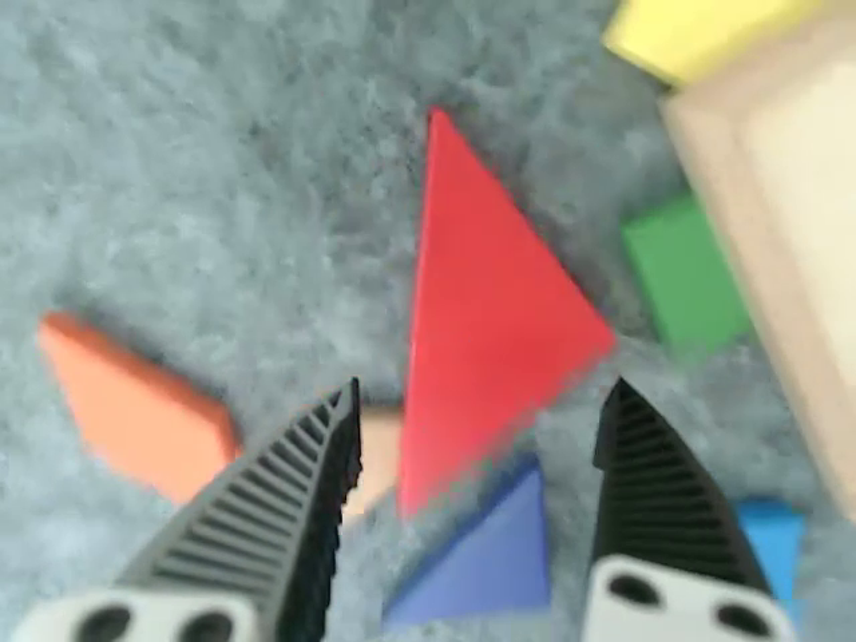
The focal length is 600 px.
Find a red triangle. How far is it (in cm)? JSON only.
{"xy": [506, 331], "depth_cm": 14.0}
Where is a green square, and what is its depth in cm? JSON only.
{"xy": [676, 257], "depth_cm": 13.9}
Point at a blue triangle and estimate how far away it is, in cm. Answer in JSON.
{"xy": [491, 569], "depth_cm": 16.3}
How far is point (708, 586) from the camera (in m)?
0.07
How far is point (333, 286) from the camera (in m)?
0.15
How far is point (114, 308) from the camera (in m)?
0.15
